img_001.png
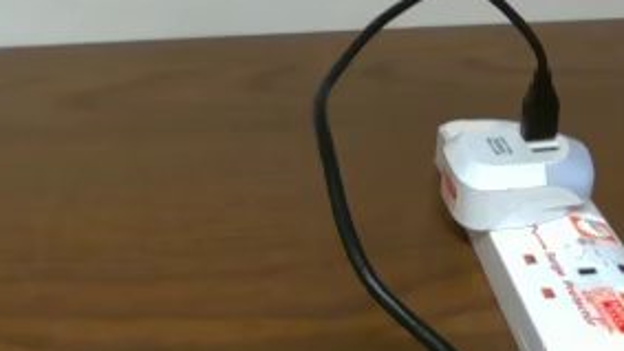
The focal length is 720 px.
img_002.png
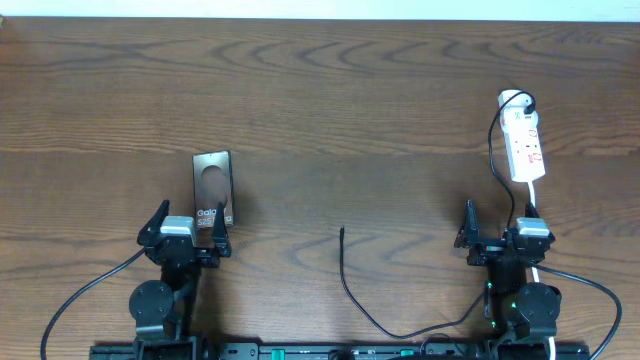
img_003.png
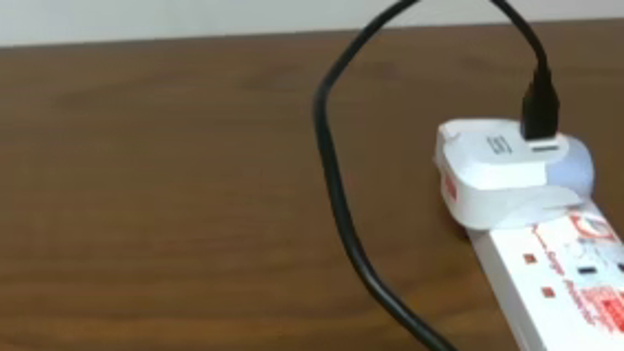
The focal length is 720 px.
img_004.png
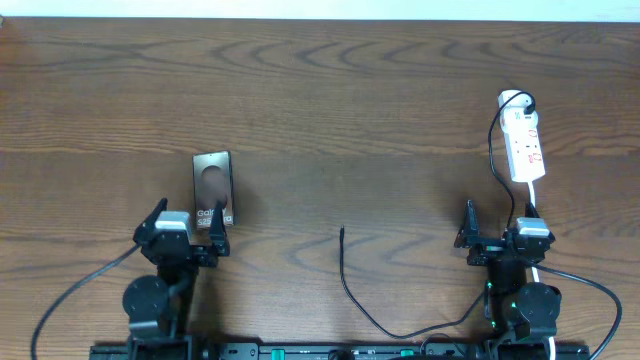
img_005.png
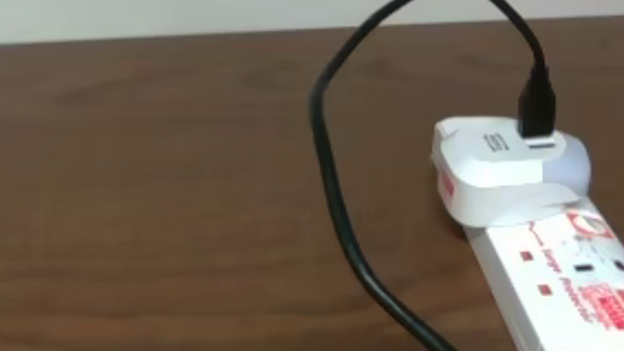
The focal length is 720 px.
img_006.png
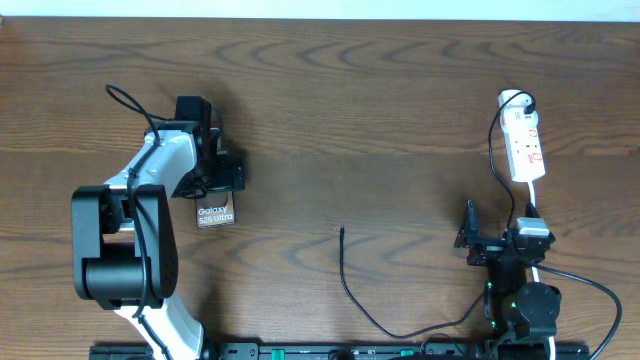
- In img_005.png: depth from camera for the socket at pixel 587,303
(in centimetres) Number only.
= 30
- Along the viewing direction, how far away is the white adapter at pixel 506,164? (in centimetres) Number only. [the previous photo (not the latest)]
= 34
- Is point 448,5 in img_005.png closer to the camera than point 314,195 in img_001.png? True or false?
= False
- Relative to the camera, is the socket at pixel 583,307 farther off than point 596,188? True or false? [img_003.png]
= False
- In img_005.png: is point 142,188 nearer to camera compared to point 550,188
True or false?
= False
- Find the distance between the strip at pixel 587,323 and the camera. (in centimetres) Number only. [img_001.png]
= 30
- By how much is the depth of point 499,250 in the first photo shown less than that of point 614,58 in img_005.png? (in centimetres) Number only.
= 22
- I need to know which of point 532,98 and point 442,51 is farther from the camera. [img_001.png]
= point 442,51
